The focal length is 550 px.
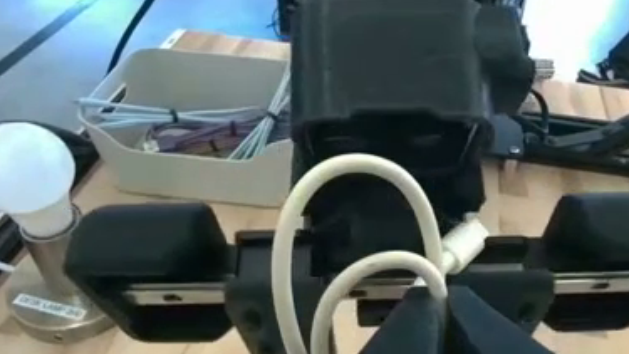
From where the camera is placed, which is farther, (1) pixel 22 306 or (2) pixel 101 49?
(2) pixel 101 49

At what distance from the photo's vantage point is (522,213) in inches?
19.74

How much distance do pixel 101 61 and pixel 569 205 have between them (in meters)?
2.570

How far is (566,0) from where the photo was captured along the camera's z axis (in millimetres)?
2805

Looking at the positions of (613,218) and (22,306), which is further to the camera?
(22,306)

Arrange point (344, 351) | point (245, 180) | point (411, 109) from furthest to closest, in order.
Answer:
point (245, 180), point (344, 351), point (411, 109)

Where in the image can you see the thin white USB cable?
(354, 275)

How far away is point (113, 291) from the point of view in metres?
0.172

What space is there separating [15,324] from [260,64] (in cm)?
31.5

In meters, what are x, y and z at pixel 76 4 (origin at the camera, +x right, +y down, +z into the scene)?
(-1.147, -0.836, 2.910)

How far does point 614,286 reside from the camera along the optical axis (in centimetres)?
16.2

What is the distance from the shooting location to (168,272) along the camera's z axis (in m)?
0.158

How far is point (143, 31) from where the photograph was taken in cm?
269.4

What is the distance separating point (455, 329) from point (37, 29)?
2991 mm

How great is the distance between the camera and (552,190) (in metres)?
0.525

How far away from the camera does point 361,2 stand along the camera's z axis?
0.432 ft

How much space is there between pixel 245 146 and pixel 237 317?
0.379 m

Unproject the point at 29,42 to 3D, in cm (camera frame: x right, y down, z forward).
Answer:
(-123.0, -57.8, 261.3)
